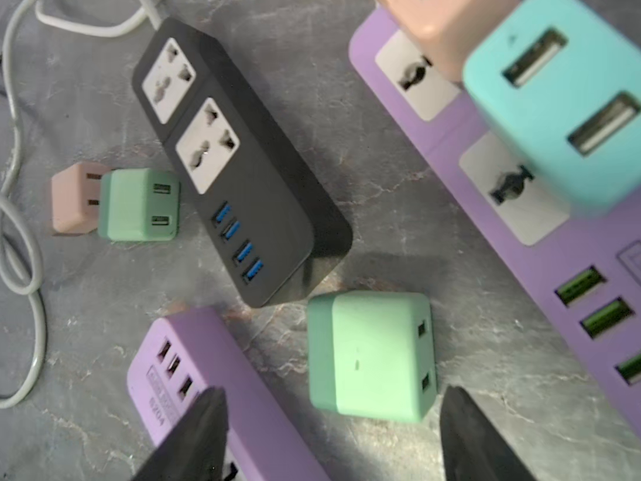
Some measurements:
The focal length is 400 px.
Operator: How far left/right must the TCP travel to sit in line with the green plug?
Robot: 1.5 cm right.
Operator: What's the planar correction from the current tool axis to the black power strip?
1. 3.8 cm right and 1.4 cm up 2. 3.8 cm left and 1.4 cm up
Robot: 2
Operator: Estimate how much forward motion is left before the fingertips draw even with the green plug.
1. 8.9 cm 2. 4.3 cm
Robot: 2
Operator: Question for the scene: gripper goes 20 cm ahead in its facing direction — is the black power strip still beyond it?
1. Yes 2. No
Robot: 2
